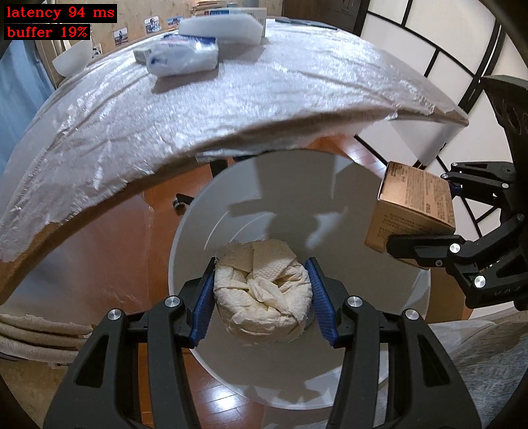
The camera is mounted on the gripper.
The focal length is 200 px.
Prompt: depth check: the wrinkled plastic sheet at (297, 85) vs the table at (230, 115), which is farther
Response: The wrinkled plastic sheet.

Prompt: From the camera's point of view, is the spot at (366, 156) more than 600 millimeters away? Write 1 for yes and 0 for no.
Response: 1

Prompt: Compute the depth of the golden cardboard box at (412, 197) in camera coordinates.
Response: 101 millimeters.

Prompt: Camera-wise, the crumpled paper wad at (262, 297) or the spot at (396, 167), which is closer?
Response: The crumpled paper wad at (262, 297).

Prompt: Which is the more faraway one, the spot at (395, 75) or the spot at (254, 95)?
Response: The spot at (395, 75).

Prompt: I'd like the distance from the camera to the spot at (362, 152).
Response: 1132 millimeters.

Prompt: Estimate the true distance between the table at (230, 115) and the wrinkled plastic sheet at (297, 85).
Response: 59 millimeters.

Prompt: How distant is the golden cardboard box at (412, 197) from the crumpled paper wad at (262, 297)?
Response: 107 millimeters.

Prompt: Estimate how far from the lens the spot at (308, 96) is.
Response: 112 millimeters.

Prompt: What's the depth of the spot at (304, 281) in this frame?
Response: 104 millimeters.

